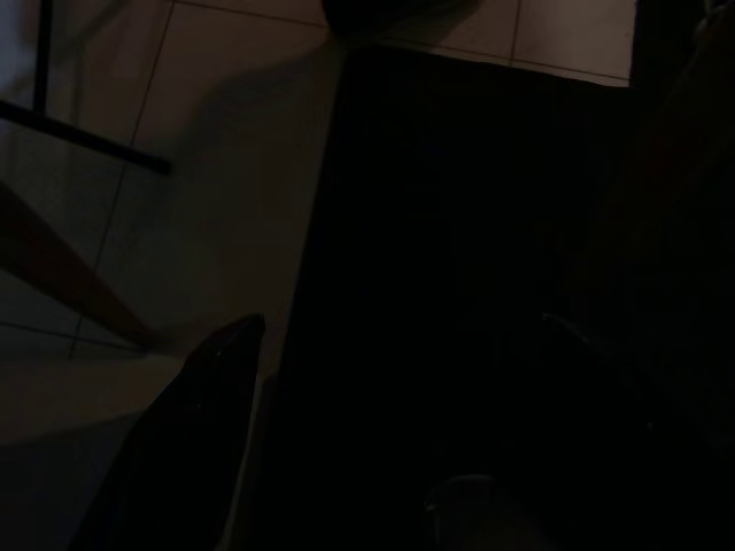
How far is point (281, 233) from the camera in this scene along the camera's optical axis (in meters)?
0.774

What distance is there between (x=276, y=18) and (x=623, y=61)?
0.647 m

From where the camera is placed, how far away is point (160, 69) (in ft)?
2.829

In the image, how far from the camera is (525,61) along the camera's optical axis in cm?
83.1

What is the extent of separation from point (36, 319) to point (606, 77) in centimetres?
107.5

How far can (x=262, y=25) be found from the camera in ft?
2.859

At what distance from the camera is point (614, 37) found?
2.739ft

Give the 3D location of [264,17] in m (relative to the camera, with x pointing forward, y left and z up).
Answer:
(0.875, 0.194, 0.499)

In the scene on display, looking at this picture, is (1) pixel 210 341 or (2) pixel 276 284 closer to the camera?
(1) pixel 210 341

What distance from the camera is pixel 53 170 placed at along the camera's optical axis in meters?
0.825

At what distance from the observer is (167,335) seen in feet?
2.429

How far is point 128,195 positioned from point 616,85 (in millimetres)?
888

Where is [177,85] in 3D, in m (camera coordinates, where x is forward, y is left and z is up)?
(0.856, 0.352, 0.361)

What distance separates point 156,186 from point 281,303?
32.3 centimetres

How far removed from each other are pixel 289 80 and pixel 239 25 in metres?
0.160

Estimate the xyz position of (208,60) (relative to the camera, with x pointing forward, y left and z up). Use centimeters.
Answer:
(86.3, 29.7, 41.2)

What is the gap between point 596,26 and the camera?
2.756 feet

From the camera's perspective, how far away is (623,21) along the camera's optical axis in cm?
84.0

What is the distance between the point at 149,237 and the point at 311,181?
0.296 metres

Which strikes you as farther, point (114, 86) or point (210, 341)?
point (114, 86)
